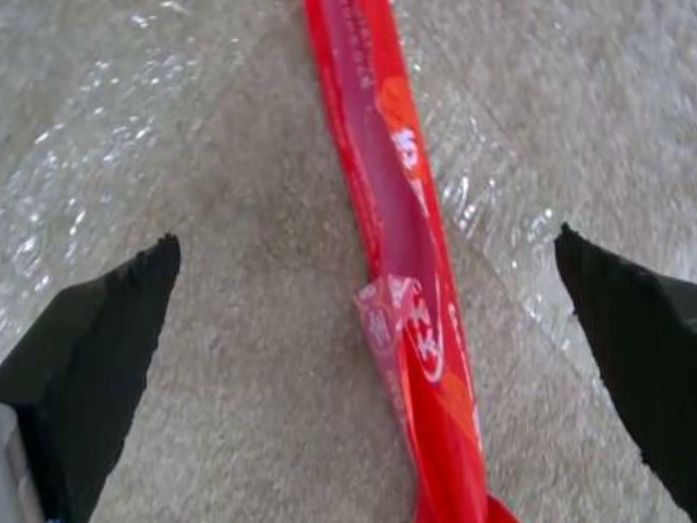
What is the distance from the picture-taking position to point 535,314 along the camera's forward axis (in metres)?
0.228

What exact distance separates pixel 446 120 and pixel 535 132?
0.047 metres

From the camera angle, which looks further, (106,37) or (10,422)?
(106,37)

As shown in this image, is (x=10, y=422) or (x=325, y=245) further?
(x=325, y=245)

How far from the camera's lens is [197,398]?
0.626ft

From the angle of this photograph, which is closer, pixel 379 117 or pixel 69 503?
pixel 69 503

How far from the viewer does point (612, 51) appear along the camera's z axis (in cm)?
24.2

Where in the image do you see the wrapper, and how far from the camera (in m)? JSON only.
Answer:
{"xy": [393, 196], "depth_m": 0.189}

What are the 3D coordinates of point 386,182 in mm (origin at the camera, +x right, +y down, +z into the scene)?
(15, -24, 191)

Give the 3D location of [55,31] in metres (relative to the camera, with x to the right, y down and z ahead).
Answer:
(-0.116, -0.068, 0.179)

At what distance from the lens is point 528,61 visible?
0.230 m

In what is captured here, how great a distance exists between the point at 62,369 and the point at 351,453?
15.0cm

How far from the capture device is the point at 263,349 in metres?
0.196

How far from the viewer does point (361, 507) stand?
210mm

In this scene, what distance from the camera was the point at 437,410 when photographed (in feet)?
0.592

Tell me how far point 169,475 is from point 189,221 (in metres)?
0.078

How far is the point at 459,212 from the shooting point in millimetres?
219

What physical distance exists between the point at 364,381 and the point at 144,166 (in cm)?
11.5
